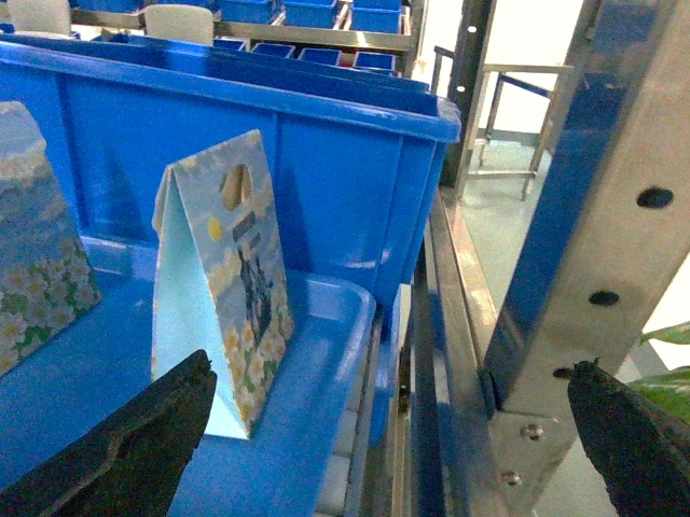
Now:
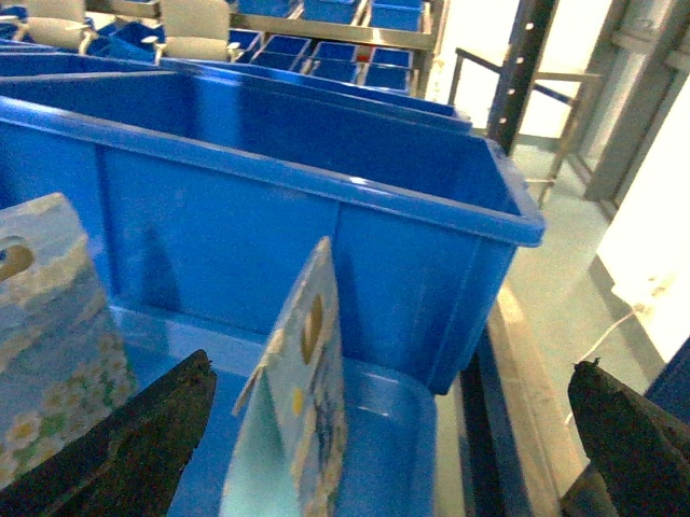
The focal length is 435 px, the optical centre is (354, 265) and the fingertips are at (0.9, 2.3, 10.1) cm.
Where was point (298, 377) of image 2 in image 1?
[215, 211]
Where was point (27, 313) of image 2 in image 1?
out of view
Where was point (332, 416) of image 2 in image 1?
[267, 290]
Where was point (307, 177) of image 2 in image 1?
[246, 90]
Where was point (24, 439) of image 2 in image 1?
out of view
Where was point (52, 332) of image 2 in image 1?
[13, 220]
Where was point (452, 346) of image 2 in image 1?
[390, 249]
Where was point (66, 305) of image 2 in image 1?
[26, 200]
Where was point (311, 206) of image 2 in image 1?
[252, 120]
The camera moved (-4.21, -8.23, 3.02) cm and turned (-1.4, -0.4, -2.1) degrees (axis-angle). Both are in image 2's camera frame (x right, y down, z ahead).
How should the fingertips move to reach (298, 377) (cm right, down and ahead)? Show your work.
Same point in image 1: (215, 211)
Lens distortion: small
With the camera's turn undone = (215, 211) rotated by (1.4, 0.4, 2.1) degrees = (220, 195)
Shift in y = 195 − 377 = -182 px
Pixels from centre = 195 − 265 = -70 px
Depth = (focal length × move down − pixels from centre × move ahead) / shift = (435 × (-8.23) − (-70) × 3.02) / (-182) = (-3580.05 − (-211.4)) / (-182) = -3368.65 / (-182) = 18.5 cm
Right of the camera = (x − centre x) × depth / focal length = (298 − 354) × 18.5 / 435 = -2.4 cm
Down from the camera = (y − centre y) × depth / focal length = (377 − 265) × 18.5 / 435 = 4.8 cm
Offset = (right, down, depth) − fingertips = (-2.4, 4.8, 18.5) − (0.9, 2.3, 10.1) = (-3.3, 2.5, 8.4) cm
Between the fingers? no
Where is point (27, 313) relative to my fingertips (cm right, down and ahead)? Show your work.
Same point in image 1: out of view, so can't triangulate
Depth ≈ 22.5 cm
Right of the camera ≈ -17.1 cm
Down from the camera ≈ 2.6 cm
Offset = (right, down, depth) − fingertips = (-17.1, 2.6, 22.5) − (0.9, 2.3, 10.1) = (-18.0, 0.3, 12.4) cm
Between the fingers? no
